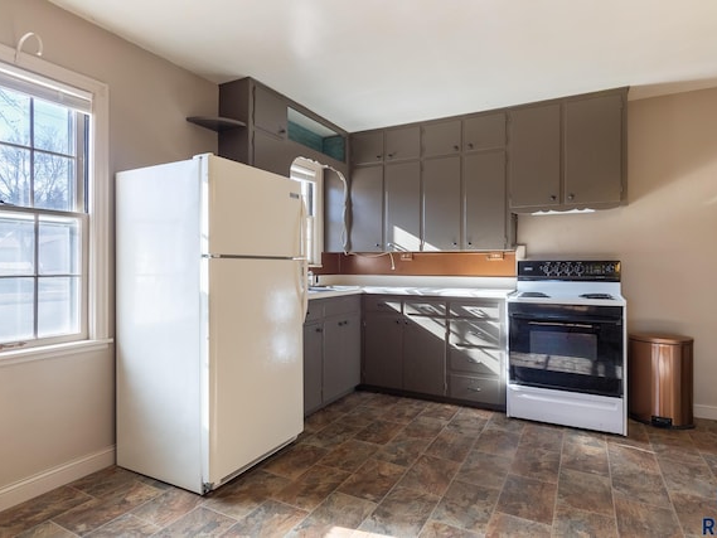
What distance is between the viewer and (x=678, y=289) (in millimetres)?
3259

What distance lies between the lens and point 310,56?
2.66 metres

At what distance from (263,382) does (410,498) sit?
3.24 feet

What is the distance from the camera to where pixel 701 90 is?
3.18m

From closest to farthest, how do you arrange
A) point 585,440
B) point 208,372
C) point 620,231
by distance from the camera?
point 208,372 < point 585,440 < point 620,231

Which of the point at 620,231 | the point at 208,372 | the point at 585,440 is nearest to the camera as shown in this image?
the point at 208,372

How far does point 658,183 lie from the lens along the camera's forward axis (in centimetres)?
330

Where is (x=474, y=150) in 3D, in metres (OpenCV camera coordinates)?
(1.00, -1.02, 3.64)

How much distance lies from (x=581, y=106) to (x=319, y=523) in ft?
10.9

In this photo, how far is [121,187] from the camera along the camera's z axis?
7.90 ft

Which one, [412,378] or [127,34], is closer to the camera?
[127,34]

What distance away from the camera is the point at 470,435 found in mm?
2894

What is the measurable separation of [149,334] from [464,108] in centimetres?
295

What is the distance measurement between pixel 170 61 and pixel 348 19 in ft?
4.14

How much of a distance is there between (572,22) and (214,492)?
3.12 metres

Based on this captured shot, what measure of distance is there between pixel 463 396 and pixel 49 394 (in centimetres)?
280

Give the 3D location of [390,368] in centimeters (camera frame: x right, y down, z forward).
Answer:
(28, 89, 375)

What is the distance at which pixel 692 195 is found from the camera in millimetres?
3223

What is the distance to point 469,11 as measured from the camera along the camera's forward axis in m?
2.20

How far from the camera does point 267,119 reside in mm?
3134

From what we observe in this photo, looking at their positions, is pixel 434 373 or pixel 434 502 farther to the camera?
pixel 434 373

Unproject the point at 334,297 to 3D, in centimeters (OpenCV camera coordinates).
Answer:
(-20, 24, 346)

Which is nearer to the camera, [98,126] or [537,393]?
[98,126]
